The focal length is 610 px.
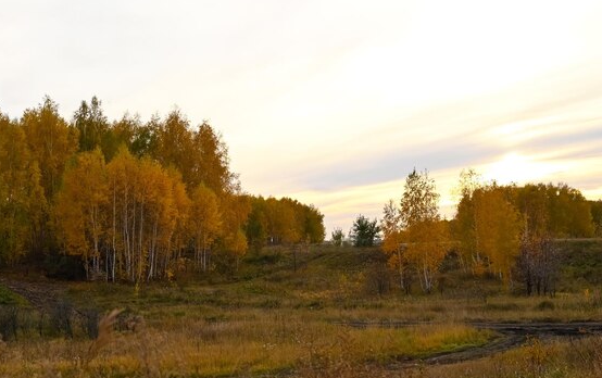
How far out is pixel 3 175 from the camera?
3972 centimetres

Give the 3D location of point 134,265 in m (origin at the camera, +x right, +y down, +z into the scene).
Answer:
(-11.69, 5.37, 42.68)

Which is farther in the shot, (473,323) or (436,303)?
(436,303)

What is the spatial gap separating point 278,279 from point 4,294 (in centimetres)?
2537

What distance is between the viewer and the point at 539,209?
6723 cm

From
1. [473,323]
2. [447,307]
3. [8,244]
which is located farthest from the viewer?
[8,244]

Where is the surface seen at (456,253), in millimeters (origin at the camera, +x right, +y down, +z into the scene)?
(15474, 6419, 60511)

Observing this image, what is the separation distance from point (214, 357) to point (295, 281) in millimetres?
33969

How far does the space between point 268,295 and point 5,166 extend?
20.3m

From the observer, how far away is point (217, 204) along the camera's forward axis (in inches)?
1980

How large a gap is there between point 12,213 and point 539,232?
35425 millimetres

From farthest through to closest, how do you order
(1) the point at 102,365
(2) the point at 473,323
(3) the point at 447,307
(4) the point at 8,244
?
(4) the point at 8,244
(3) the point at 447,307
(2) the point at 473,323
(1) the point at 102,365

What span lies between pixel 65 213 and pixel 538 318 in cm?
2995

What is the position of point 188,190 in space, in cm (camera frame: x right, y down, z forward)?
(-977, 14, 5292)

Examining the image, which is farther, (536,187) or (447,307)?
(536,187)

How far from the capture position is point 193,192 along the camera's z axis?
48.7 metres

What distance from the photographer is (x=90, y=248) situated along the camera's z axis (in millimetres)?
42369

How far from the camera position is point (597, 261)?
49.4 m

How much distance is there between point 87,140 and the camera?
182ft

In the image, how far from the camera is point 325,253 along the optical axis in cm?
6617

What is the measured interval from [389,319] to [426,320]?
1.66 meters

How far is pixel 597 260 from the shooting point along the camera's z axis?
1954 inches

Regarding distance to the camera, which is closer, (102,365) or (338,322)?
(102,365)
